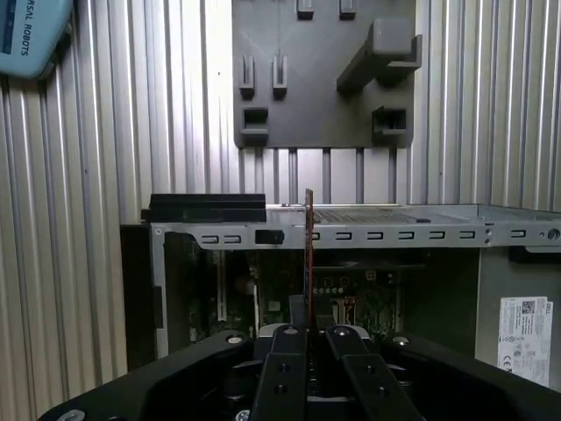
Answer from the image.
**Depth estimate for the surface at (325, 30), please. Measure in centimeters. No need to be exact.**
38 centimeters

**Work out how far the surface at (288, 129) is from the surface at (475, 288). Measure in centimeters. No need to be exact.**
24 centimeters

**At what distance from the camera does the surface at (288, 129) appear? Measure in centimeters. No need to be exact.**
39 centimeters

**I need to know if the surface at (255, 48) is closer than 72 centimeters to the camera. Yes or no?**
yes

